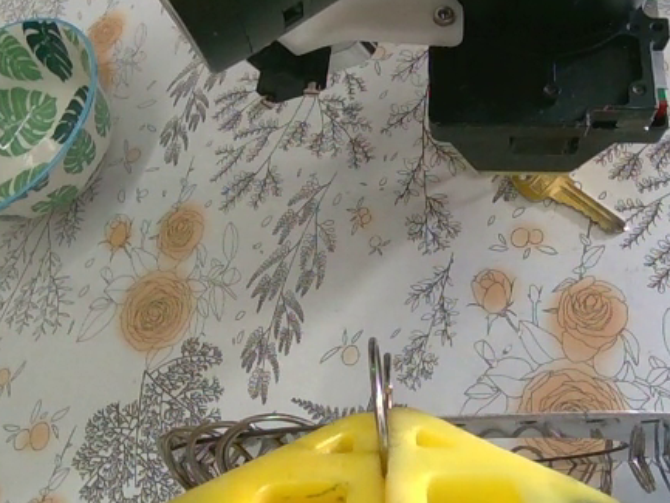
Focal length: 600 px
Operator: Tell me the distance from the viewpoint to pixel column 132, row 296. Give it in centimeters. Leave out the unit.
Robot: 30.9
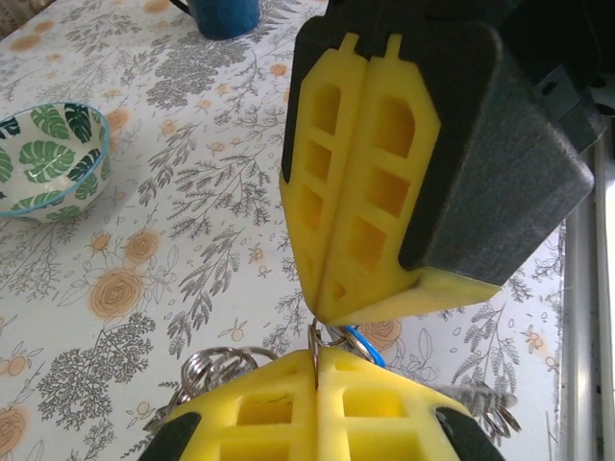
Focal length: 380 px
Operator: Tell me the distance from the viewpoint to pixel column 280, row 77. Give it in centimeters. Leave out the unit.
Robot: 41.5
